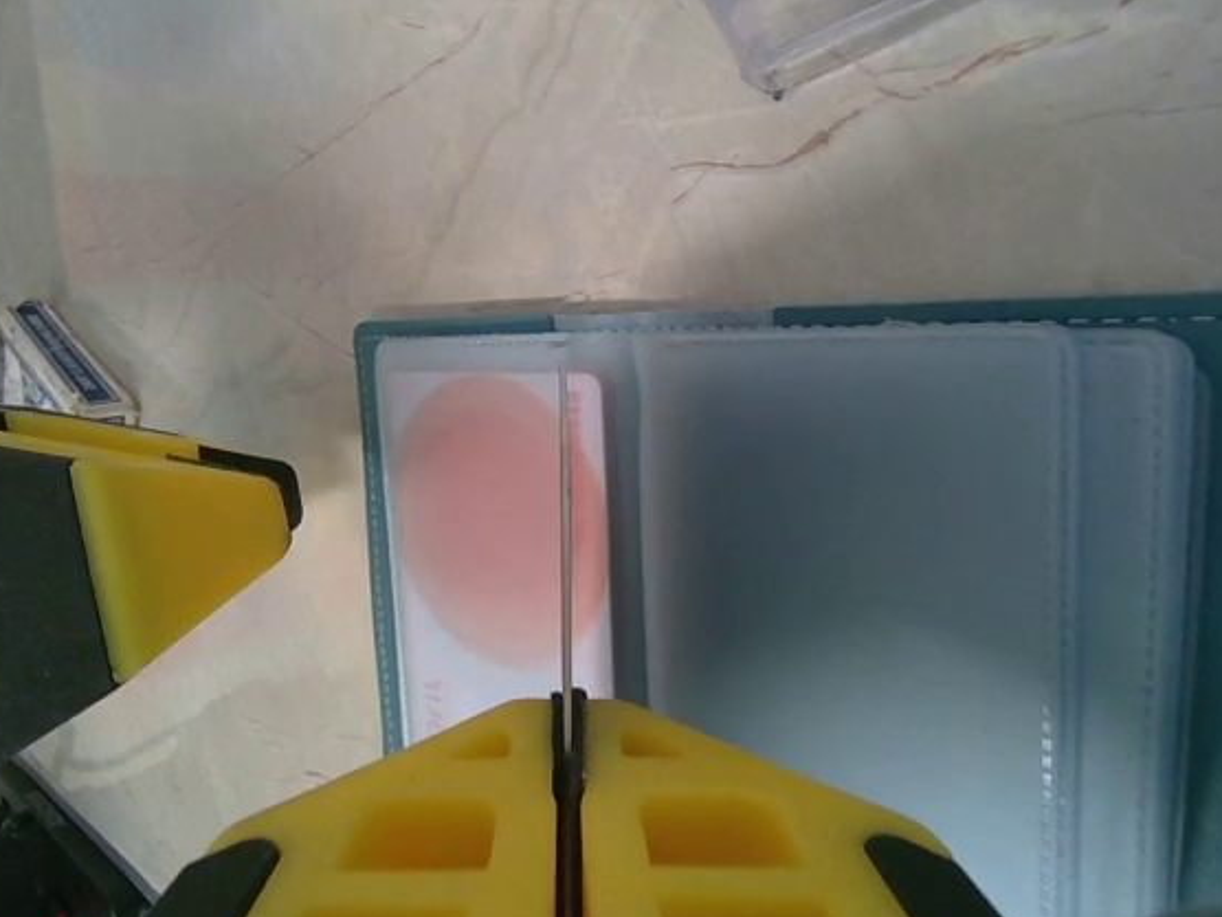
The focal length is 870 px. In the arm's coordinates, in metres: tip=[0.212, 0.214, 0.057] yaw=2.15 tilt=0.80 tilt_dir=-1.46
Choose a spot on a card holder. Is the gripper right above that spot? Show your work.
Card holder: pixel (917, 553)
Going straight down, the gripper lands at: (769, 635)
Gap right in the picture ≈ 0.020 m
Gap up in the picture ≈ 0.017 m
Picture right, in the arm's axes = (cos(yaw), sin(yaw)) = (cos(2.15), sin(2.15)) = (-0.547, 0.837)
Picture up, in the arm's axes = (-sin(yaw), cos(yaw)) = (-0.837, -0.547)
Move = gap right * picture right + gap up * picture up = 0.020 * (-0.547, 0.837) + 0.017 * (-0.837, -0.547) = (-0.025, 0.007) m
Target = tip + move = (0.212, 0.214) + (-0.025, 0.007) = (0.187, 0.221) m
Length of the move = sqrt((-0.025)^2 + 0.007^2) = 0.026 m
Lined up (within 0.02 m)? 0.026 >= 0.02, so no
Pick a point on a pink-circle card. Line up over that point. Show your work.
Pink-circle card: pixel (482, 517)
Going straight down, the gripper lands at: (769, 635)
Gap right in the picture ≈ -0.059 m
Gap up in the picture ≈ 0.009 m
Picture right, in the arm's axes = (cos(yaw), sin(yaw)) = (cos(2.15), sin(2.15)) = (-0.547, 0.837)
Picture up, in the arm's axes = (-sin(yaw), cos(yaw)) = (-0.837, -0.547)
Move = gap right * picture right + gap up * picture up = -0.059 * (-0.547, 0.837) + 0.009 * (-0.837, -0.547) = (0.025, -0.054) m
Target = tip + move = (0.212, 0.214) + (0.025, -0.054) = (0.237, 0.160) m
Length of the move = sqrt(0.025^2 + (-0.054)^2) = 0.060 m
Lined up before moving (within 0.02 m)? 0.060 >= 0.02, so no
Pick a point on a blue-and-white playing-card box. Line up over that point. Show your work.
Blue-and-white playing-card box: pixel (62, 361)
Going straight down, the gripper lands at: (769, 635)
Gap right in the picture ≈ -0.270 m
Gap up in the picture ≈ 0.033 m
Picture right, in the arm's axes = (cos(yaw), sin(yaw)) = (cos(2.15), sin(2.15)) = (-0.547, 0.837)
Picture up, in the arm's axes = (-sin(yaw), cos(yaw)) = (-0.837, -0.547)
Move = gap right * picture right + gap up * picture up = -0.270 * (-0.547, 0.837) + 0.033 * (-0.837, -0.547) = (0.120, -0.244) m
Target = tip + move = (0.212, 0.214) + (0.120, -0.244) = (0.332, -0.030) m
Length of the move = sqrt(0.120^2 + (-0.244)^2) = 0.272 m
Lined up before moving (within 0.02 m)? 0.272 >= 0.02, so no
